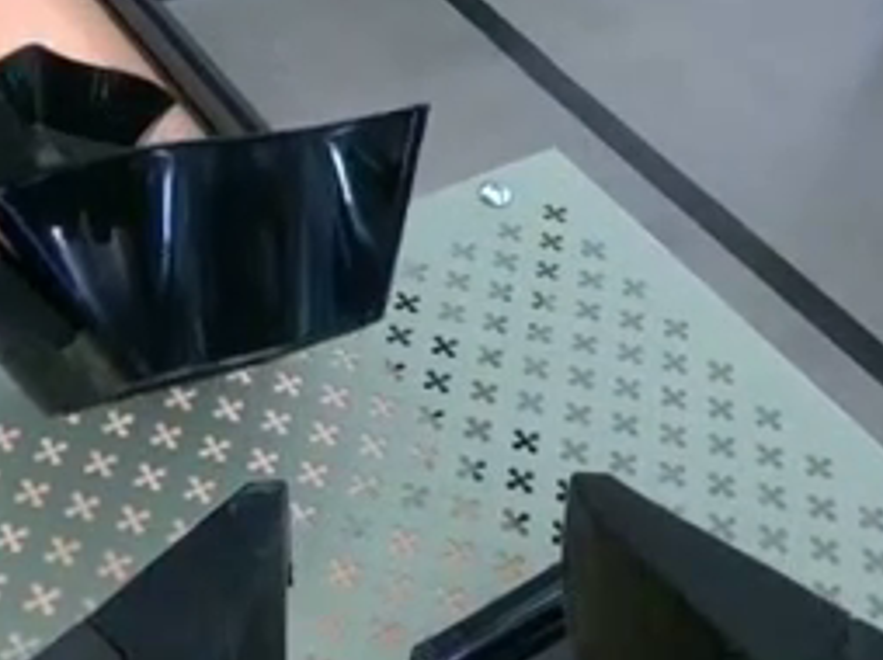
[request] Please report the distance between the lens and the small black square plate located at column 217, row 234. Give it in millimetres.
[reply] Approximately 188mm.
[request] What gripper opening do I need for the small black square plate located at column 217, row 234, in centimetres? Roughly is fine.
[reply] About 4cm.
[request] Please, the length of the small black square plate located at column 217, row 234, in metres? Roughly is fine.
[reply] I'd say 0.07m.
